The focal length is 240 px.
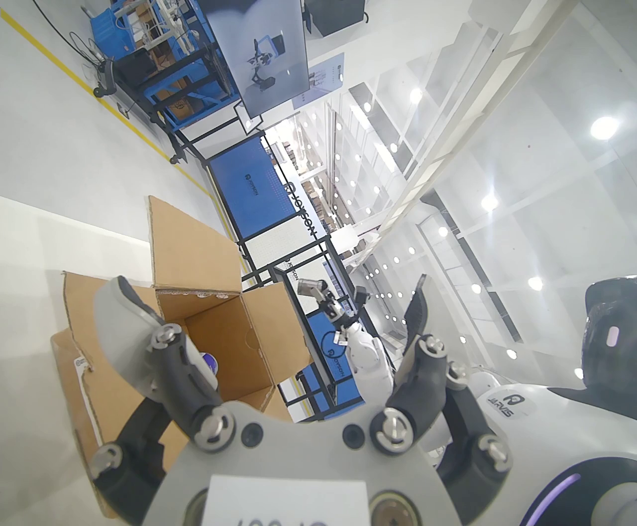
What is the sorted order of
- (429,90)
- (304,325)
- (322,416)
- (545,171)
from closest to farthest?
1. (322,416)
2. (304,325)
3. (545,171)
4. (429,90)

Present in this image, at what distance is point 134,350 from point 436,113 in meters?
5.76

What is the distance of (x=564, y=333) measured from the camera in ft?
13.31

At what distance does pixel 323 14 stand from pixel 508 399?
3773mm

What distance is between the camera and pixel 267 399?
0.47 metres

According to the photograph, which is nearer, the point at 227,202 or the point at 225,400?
the point at 225,400

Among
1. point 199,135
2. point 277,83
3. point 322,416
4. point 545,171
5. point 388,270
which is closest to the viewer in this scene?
point 322,416

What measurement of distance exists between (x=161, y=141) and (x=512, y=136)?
554.6cm

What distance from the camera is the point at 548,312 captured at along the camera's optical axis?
4283mm

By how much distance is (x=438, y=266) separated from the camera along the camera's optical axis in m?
6.04

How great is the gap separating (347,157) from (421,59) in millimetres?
2349

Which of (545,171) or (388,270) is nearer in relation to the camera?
(545,171)

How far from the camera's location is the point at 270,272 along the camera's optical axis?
3.996 feet

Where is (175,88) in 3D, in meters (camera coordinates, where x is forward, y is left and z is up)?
(2.363, 1.339, 1.854)

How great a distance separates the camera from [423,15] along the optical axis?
2874 millimetres

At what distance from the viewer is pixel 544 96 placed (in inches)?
133.21

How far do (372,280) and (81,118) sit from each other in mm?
6245

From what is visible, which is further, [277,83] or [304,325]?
[277,83]

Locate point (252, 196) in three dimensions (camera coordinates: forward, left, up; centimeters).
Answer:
(349.4, 76.9, 103.7)

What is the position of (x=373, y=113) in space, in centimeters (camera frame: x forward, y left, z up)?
(506.1, -150.0, 333.6)

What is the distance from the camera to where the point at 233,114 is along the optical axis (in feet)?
9.95

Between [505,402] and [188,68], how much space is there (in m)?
3.21

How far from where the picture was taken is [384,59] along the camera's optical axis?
3370mm
